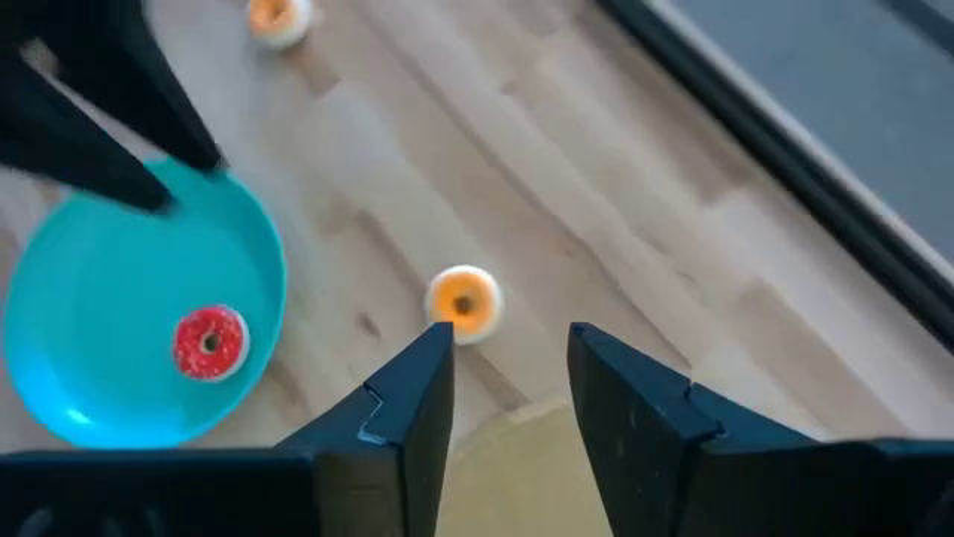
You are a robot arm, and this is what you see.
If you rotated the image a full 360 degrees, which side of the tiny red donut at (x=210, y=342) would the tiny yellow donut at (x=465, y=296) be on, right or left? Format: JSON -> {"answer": "right"}
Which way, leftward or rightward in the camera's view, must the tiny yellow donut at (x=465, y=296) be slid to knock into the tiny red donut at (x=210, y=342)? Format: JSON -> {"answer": "leftward"}
